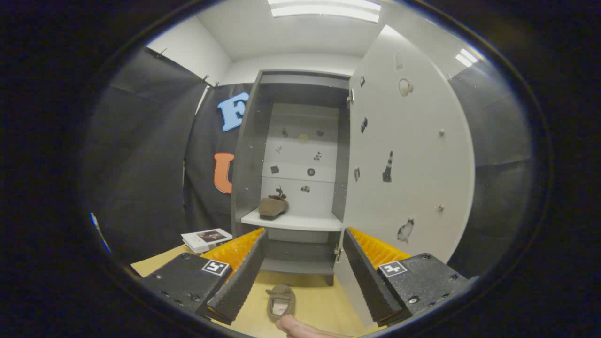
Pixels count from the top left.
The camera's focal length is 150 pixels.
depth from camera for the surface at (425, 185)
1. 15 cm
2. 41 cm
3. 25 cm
1
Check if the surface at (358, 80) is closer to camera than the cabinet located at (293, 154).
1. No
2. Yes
2
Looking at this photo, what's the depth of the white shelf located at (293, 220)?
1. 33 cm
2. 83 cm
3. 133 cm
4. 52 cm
4
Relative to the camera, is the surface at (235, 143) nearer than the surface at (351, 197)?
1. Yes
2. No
2
